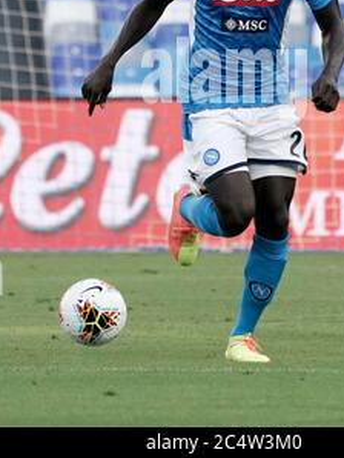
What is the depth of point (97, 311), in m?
8.195
